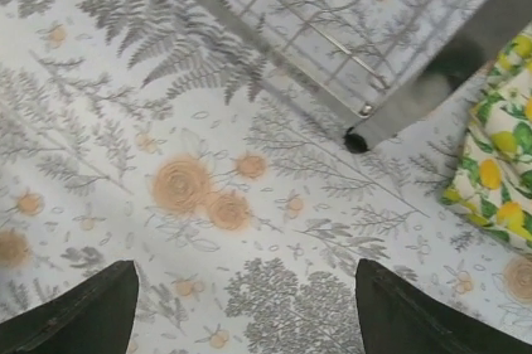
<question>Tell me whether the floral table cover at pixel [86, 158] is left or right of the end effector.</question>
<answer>left</answer>
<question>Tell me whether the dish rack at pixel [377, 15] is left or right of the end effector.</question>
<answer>right</answer>
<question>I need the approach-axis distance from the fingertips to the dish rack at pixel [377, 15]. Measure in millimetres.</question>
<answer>283</answer>
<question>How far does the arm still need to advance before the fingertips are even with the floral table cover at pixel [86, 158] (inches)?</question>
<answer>7.6</answer>
